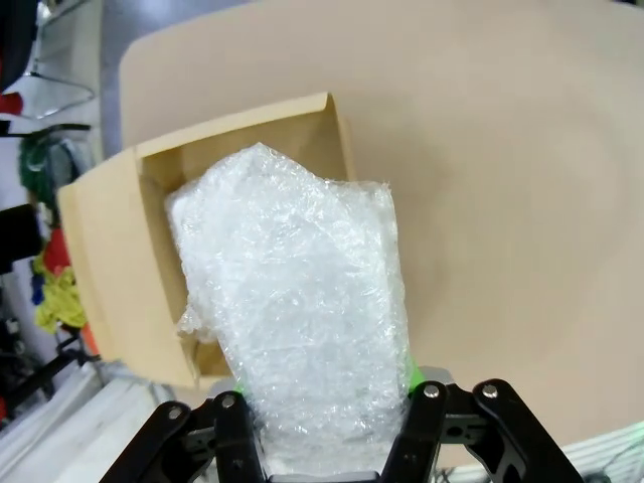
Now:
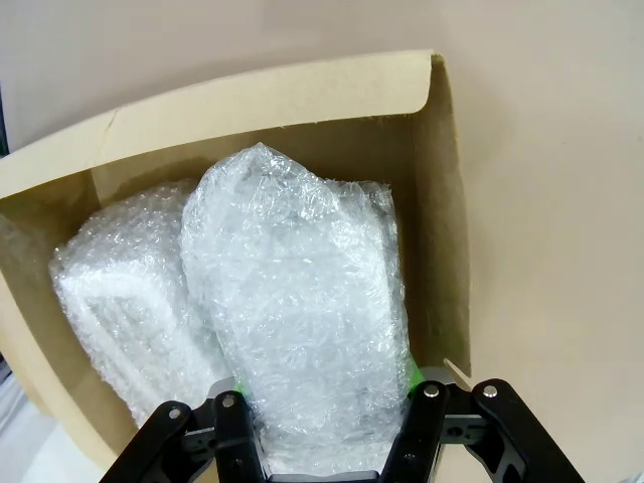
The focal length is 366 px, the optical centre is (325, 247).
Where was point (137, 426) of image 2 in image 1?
hidden
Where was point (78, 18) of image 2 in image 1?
[177, 85]
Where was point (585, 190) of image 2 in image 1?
[451, 159]
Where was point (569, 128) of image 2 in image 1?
[432, 126]
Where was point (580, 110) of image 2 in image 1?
[438, 116]
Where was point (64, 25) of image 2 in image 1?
[168, 88]
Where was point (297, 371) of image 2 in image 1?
moved
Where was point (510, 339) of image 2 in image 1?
[428, 259]
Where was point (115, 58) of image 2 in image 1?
[200, 109]
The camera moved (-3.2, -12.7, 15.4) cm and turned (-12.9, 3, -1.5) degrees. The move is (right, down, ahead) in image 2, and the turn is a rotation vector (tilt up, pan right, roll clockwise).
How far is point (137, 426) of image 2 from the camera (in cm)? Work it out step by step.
Same point in image 1: hidden, so can't triangulate
Estimated depth ≈ 18.8 cm
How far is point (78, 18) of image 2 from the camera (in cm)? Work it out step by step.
Same point in image 1: (177, 85)
Lens distortion: too large to triangulate
Estimated depth ≈ 14.9 cm
